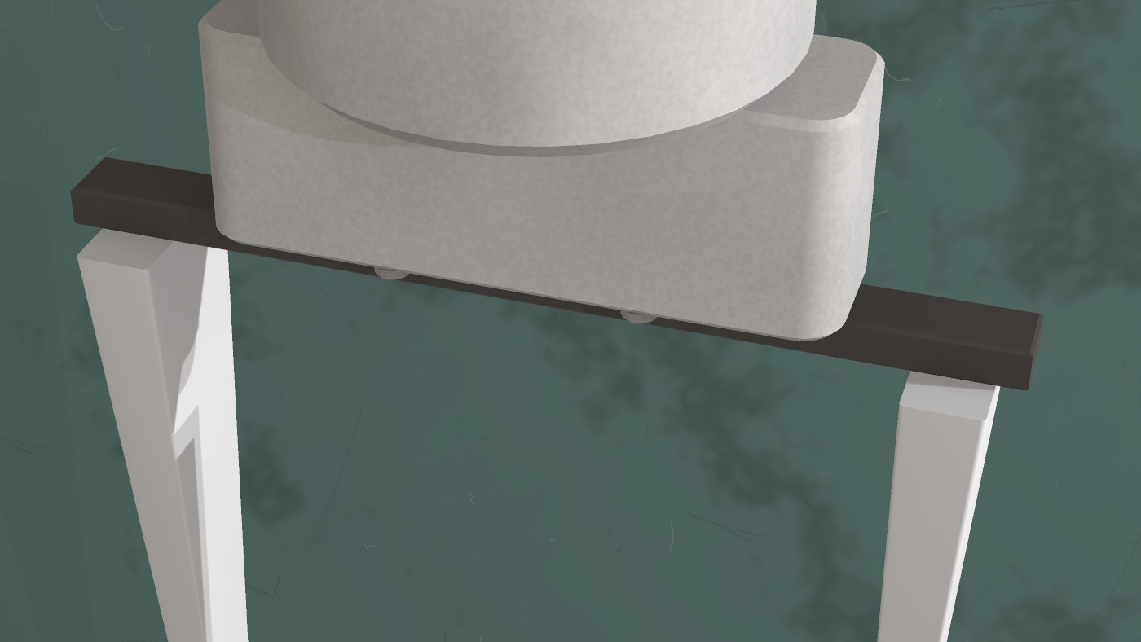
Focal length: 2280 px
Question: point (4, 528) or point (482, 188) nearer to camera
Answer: Point (482, 188)

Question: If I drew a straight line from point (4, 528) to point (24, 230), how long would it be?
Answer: 11.7cm

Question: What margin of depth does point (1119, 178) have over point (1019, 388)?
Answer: 41.7cm

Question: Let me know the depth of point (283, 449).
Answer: 81.4cm

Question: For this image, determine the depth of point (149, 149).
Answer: 79.8cm

